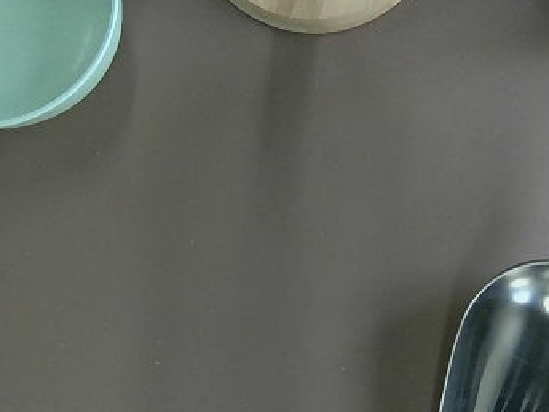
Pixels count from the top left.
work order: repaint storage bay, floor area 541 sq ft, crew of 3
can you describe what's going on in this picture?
it's a view down onto a plain grey-brown surface that's mostly empty. a pale green, round-edged dish pokes in at the top left, something light and wooden with a curved edge is at the top, and a shiny metal scoop-like thing sits in the bottom right corner. all three are cut off by the edges of the photo.
Camera distance of point (545, 224)? Roughly is fine.
16 inches from the camera.
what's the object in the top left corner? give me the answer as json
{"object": "pale green bowl or dish"}
Point (351, 176) — depth? Roughly is fine.
17 inches, roughly.
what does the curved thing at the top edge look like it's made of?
it looks like light-coloured wood.
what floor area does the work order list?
the work order lists a floor area of 541 sq ft.
How far into the scene is the steel scoop @ (540, 401), counting from the camera? Roughly is fine.
Depth: 15 inches.
Along the viewing direction, how far away is point (479, 125)? Roughly is fine.
17 inches from the camera.
